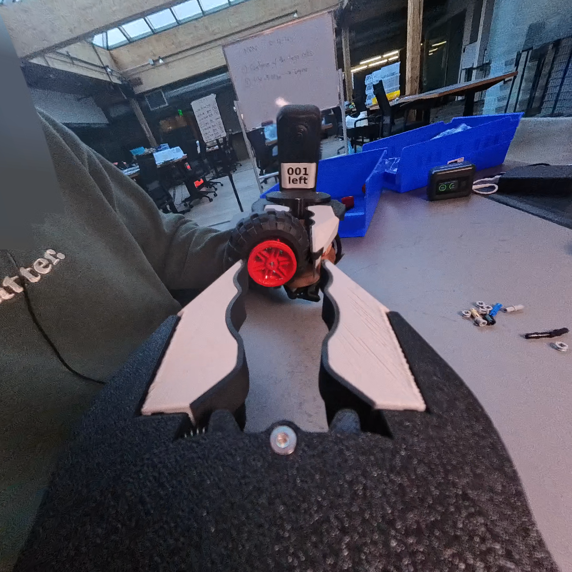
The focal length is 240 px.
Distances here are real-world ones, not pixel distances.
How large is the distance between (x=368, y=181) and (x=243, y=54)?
234.9cm

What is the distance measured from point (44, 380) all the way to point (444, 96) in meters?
3.764

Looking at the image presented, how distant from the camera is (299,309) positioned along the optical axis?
329 mm

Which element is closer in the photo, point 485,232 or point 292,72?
point 485,232

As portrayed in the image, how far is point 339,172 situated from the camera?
649mm

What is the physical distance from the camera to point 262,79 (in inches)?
79.85

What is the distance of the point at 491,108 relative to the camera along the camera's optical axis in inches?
178.98

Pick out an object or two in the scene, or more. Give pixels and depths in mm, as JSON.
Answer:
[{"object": "whiteboard", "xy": [281, 68], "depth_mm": 1997}, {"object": "paper flip chart", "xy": [208, 117], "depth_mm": 2125}]

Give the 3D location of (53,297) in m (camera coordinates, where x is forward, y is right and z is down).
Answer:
(0.198, -0.192, 0.009)

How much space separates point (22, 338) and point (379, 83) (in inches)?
151.25

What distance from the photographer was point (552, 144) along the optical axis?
8.799 ft

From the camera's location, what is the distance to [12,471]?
0.463 feet

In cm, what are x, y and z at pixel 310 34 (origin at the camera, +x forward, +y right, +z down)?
(190.0, 19.5, -199.4)

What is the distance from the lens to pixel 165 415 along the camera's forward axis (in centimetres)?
6.0

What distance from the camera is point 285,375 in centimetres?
24.7

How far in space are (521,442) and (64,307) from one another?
1.174 ft

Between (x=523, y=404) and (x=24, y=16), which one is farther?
(x=24, y=16)

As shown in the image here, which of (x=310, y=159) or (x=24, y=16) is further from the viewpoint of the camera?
(x=24, y=16)
